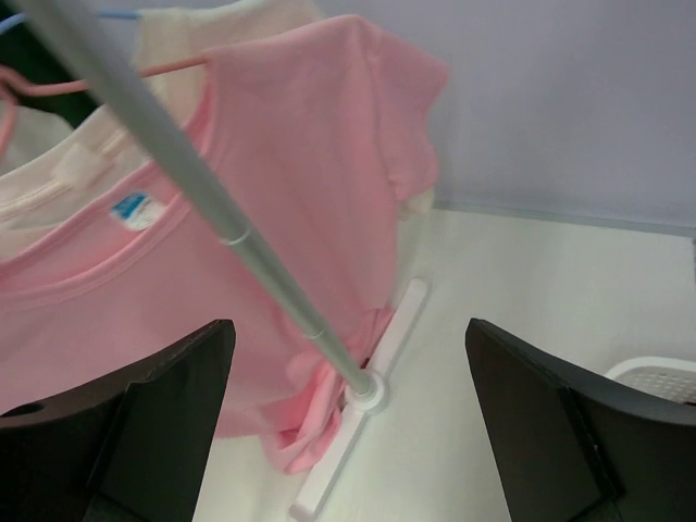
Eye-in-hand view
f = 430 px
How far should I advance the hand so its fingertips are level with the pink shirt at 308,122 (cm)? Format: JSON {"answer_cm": 19.9}
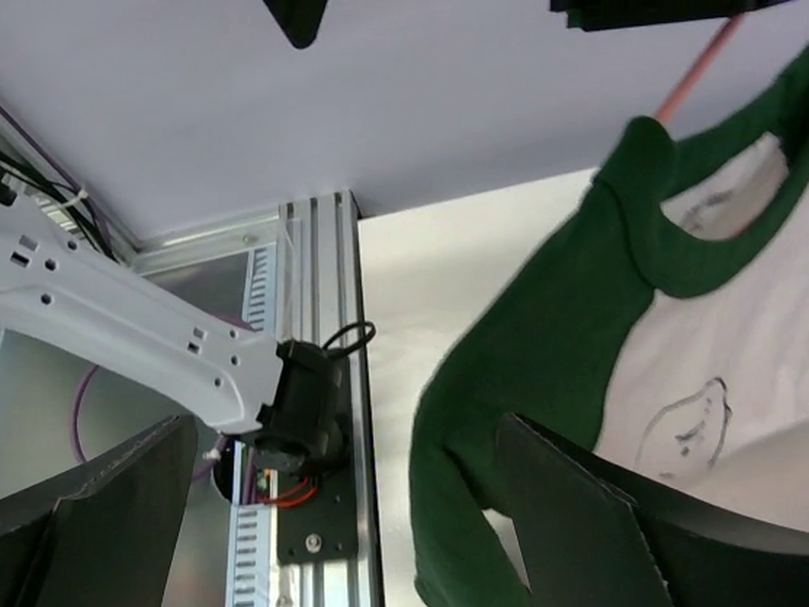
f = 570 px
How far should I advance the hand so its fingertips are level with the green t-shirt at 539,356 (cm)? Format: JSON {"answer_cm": 3.8}
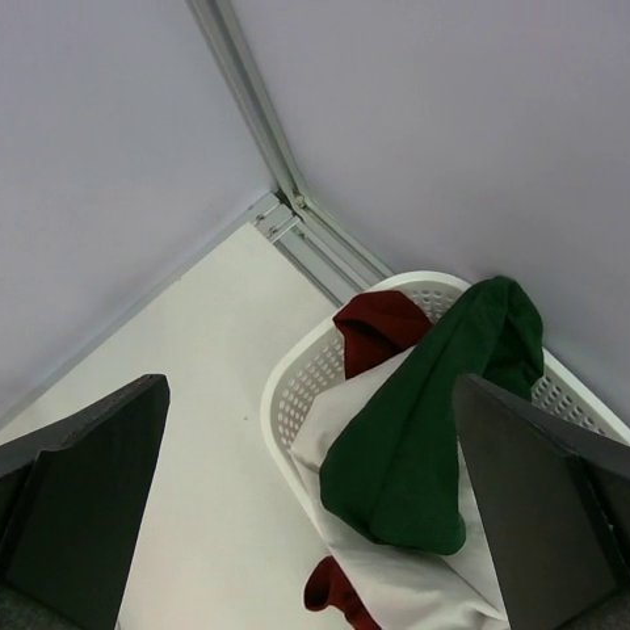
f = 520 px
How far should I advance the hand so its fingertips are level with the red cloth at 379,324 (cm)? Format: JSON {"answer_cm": 21.6}
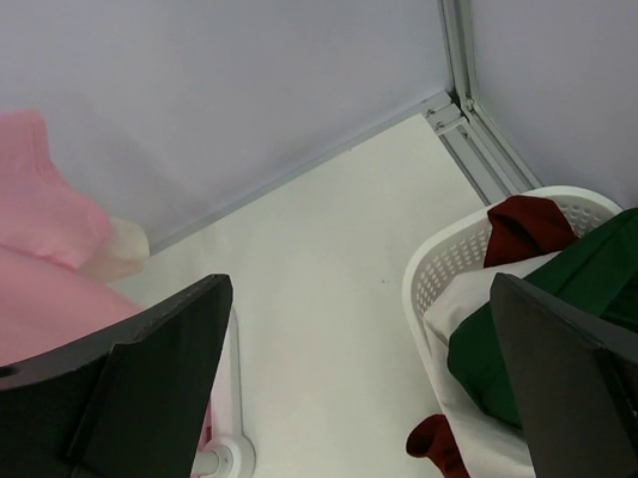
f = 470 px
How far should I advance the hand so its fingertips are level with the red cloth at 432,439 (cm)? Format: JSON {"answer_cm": 4.4}
